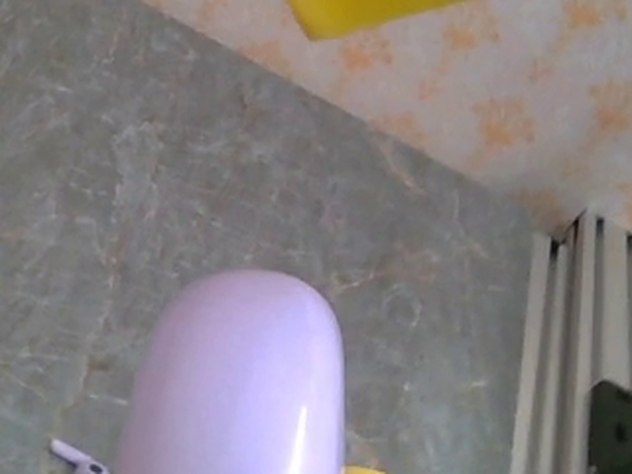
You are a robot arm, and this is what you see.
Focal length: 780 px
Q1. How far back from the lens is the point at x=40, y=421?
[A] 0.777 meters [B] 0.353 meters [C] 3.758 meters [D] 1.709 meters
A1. B

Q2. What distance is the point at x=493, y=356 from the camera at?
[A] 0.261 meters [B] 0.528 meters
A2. B

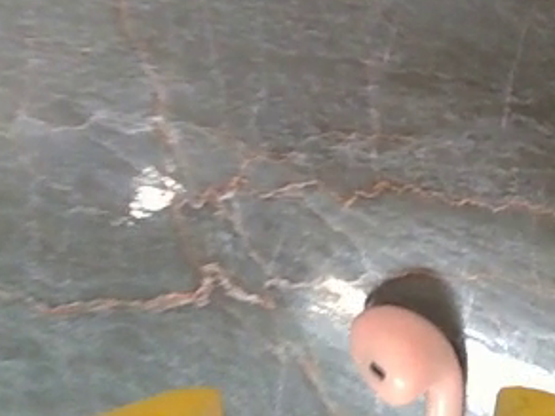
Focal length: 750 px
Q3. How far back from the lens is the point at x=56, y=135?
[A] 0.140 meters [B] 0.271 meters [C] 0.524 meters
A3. A

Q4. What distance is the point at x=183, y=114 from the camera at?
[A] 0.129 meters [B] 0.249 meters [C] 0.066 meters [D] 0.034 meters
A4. A

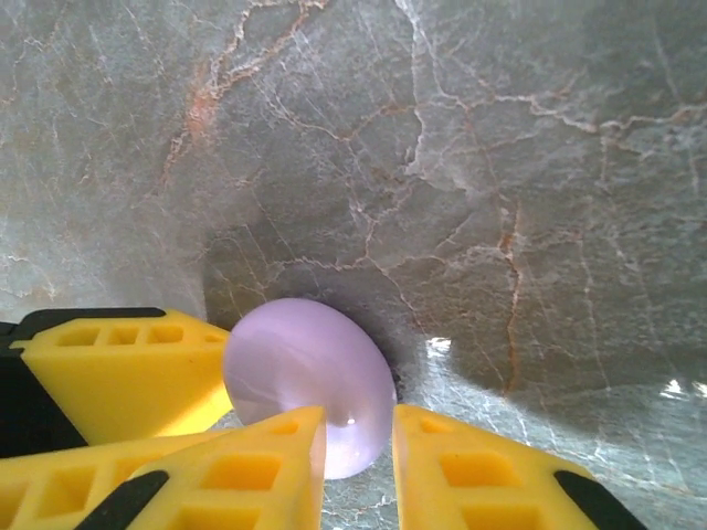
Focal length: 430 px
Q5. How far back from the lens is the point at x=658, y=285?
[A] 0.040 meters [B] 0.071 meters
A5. B

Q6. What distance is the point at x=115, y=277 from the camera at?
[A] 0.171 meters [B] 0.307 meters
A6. A

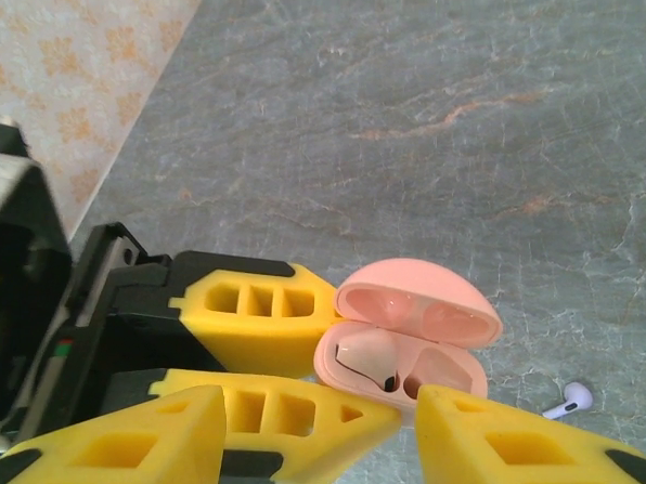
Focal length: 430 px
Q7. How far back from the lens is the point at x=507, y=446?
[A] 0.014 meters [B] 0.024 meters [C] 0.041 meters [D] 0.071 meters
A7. D

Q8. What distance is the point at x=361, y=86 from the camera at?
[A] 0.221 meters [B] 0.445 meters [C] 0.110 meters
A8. B

